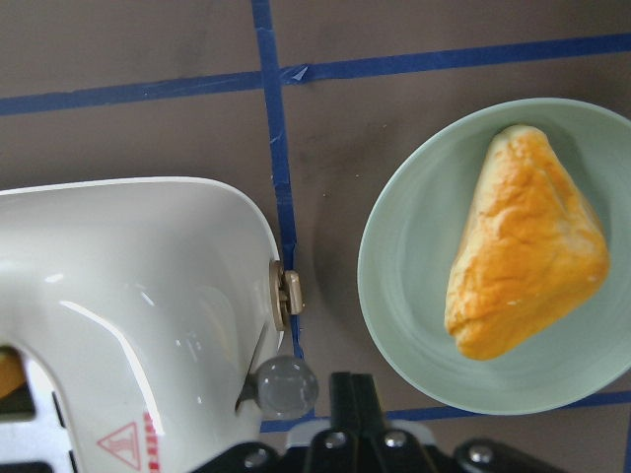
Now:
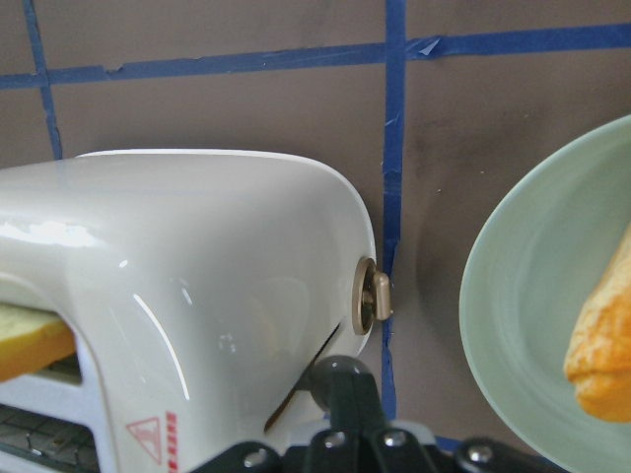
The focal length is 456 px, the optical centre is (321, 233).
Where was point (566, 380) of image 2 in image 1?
[448, 335]
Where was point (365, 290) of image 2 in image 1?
[279, 289]
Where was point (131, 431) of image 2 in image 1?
[104, 446]
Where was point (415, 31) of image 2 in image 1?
[286, 60]
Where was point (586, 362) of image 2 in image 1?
[460, 315]
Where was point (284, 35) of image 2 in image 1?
[164, 67]
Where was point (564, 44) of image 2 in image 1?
[405, 67]
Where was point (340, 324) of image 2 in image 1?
[265, 324]
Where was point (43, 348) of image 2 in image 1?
out of view
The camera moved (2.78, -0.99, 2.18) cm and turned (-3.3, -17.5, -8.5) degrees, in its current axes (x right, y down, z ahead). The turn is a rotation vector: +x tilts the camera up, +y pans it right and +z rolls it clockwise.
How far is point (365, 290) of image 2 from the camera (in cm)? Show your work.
In image 1: (279, 289)
Lens distortion: small
Without the rotation = (279, 289) rotated by (3.3, 17.5, 8.5) degrees = (413, 267)
Disparity in x = 413 - 365 = 48 px
Pixels from centre = 413 - 321 = 92 px
Depth = (focal length × move right - pixels from centre × move ahead) / disparity = (456 × 2.78 - 92 × 2.18) / 48 = (1267.68 - 200.56) / 48 = 1067.12 / 48 = 22.2 cm
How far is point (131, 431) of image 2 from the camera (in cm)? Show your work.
In image 1: (104, 446)
Lens distortion: small
Without the rotation = (104, 446) rotated by (3.3, 17.5, 8.5) degrees = (237, 376)
Disparity in x = 237 - 131 = 106 px
Pixels from centre = 237 - 321 = -84 px
Depth = (focal length × move right - pixels from centre × move ahead) / disparity = (456 × 2.78 - (-84) × 2.18) / 106 = (1267.68 - (-183.12)) / 106 = 1450.8 / 106 = 13.7 cm
